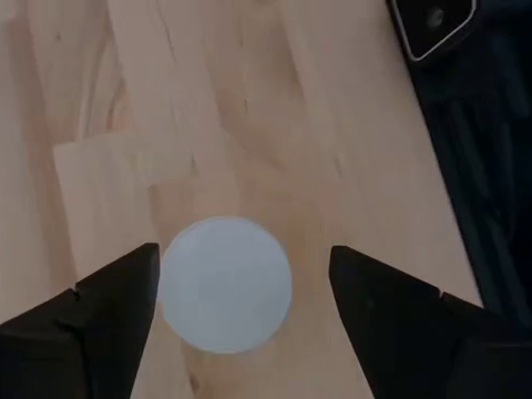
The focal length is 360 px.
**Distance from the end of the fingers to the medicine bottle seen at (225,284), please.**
1.5 cm

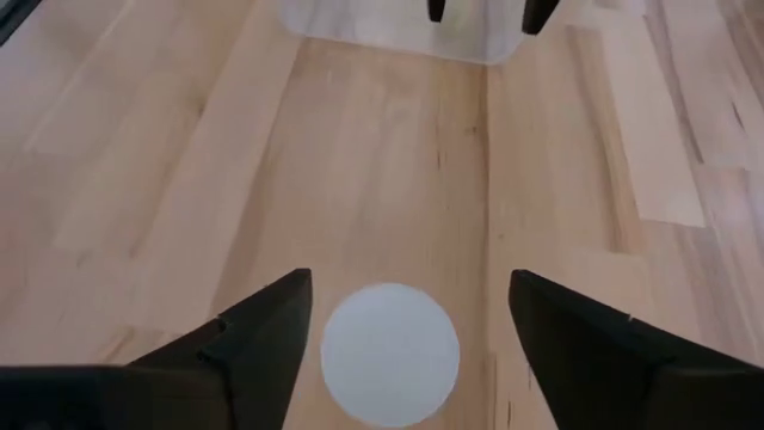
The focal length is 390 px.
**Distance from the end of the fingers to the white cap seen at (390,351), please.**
3.0 cm

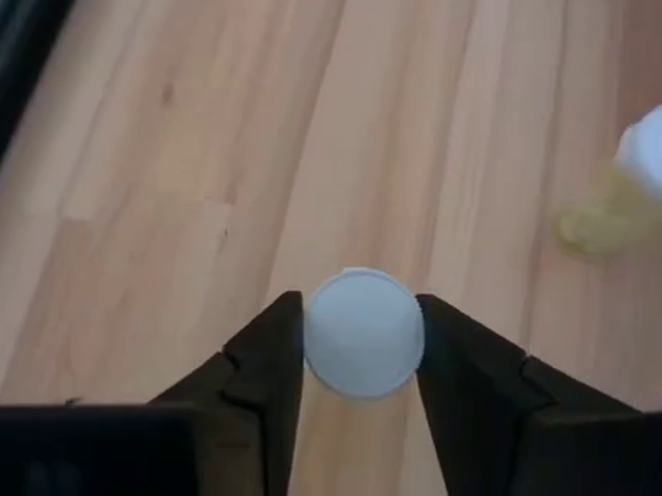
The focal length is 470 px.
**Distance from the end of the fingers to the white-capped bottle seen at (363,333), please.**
1.4 cm

